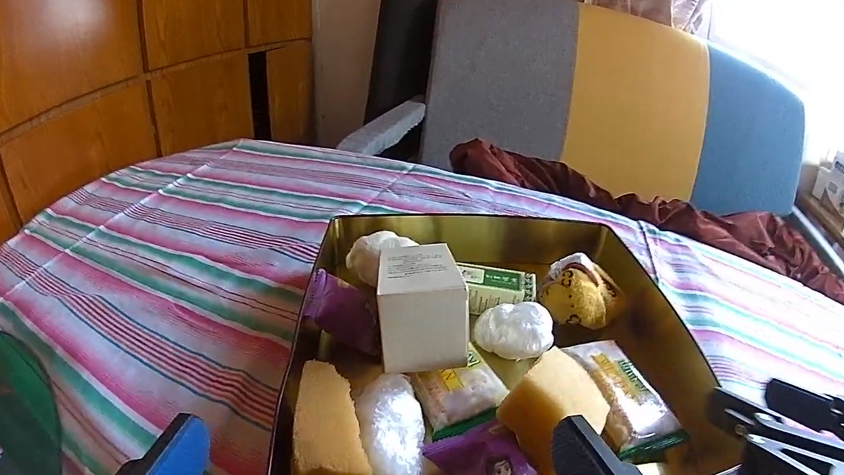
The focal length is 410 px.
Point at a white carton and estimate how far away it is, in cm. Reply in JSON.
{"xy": [420, 281], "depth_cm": 22.7}
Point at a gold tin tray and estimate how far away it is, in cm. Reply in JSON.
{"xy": [650, 333], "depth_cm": 28.2}
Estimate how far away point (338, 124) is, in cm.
140.2
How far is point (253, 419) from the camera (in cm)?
24.7
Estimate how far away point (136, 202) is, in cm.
52.3
